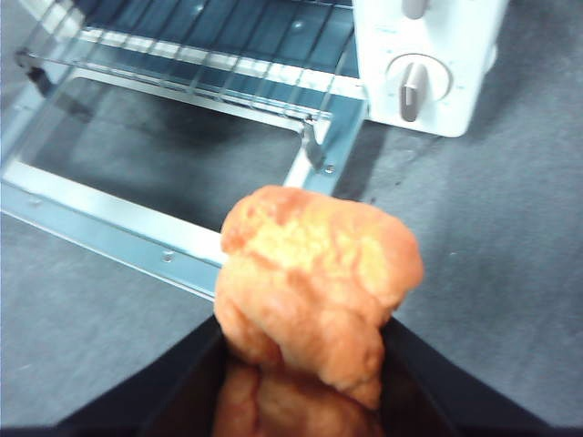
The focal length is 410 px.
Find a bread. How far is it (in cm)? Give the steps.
Position in the image: (313, 291)
Edges: (281, 371), (340, 200)
Apparent span = sqrt((340 - 281)^2 + (371 - 200)^2) = 181 px
Real span ≈ 4.6 cm
Distance = focal length * real span / apparent span = 410 * 4.6 / 181 = 10.4 cm
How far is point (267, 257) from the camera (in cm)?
10.1
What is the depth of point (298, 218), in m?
0.104
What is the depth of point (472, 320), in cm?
25.5
